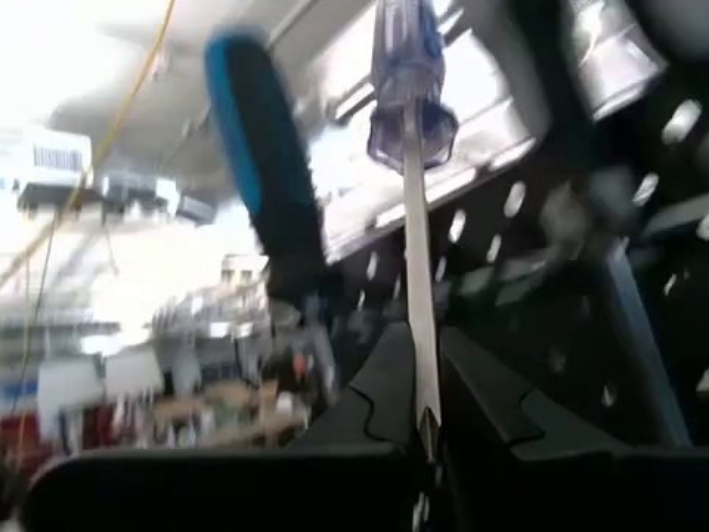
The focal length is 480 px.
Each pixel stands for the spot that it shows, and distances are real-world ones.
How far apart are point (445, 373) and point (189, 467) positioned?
62 mm

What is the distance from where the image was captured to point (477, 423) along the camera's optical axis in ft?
0.24

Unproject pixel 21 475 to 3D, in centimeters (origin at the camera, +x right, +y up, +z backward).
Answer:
(-70.9, -44.6, -105.2)

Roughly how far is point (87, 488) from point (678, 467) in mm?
44

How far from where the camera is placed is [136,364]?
8.172 ft

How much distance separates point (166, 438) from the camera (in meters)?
2.47

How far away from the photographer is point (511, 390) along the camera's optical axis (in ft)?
0.24

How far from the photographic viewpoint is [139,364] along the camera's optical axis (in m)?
2.49

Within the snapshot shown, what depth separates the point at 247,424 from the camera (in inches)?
104.19

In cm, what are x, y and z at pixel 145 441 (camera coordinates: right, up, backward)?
(-104.2, -87.7, -244.2)

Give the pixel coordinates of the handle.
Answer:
(406,74)

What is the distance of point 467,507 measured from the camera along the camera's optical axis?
80mm

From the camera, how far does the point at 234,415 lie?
106.04 inches

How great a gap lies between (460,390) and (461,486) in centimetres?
1.8

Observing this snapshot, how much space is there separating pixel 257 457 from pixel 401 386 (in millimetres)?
42
